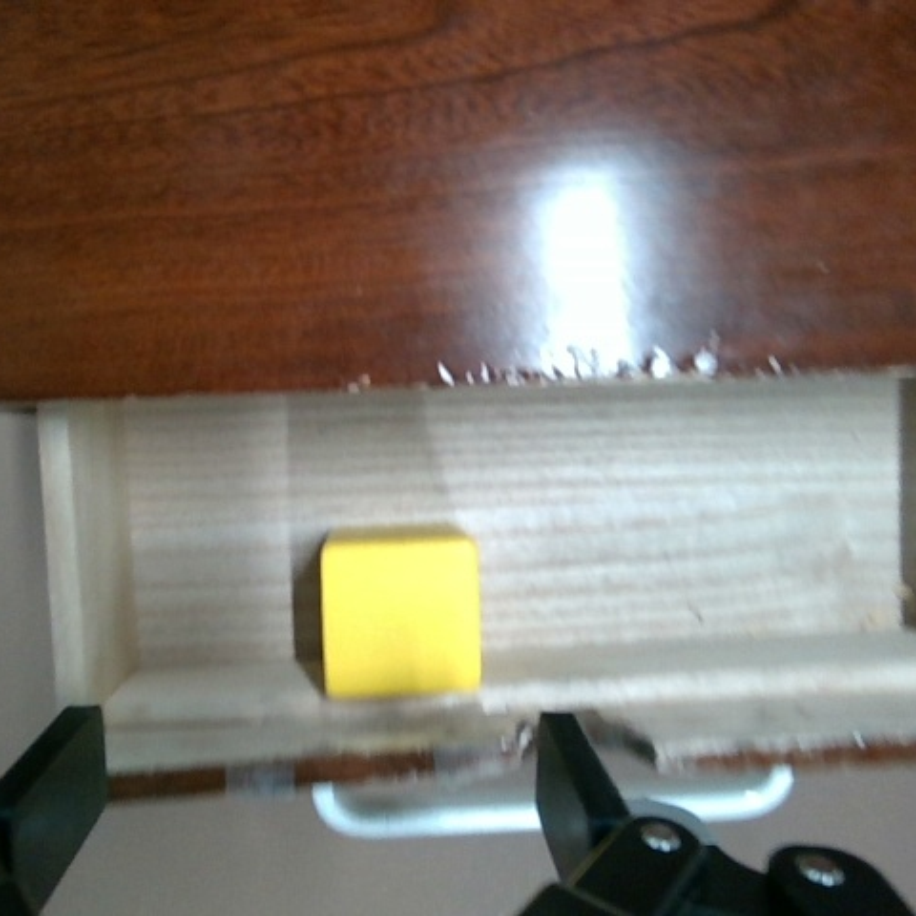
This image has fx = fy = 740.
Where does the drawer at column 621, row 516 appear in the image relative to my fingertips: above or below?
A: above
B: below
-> A: above
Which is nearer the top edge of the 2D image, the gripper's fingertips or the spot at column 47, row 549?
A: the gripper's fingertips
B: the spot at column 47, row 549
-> B: the spot at column 47, row 549
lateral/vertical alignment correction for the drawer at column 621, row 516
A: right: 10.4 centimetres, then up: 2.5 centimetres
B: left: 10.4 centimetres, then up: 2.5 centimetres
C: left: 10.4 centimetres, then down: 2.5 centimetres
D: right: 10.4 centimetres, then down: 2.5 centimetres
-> A: right: 10.4 centimetres, then up: 2.5 centimetres
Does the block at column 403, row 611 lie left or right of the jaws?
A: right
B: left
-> A: right
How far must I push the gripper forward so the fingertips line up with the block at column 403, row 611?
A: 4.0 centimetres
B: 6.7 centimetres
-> B: 6.7 centimetres
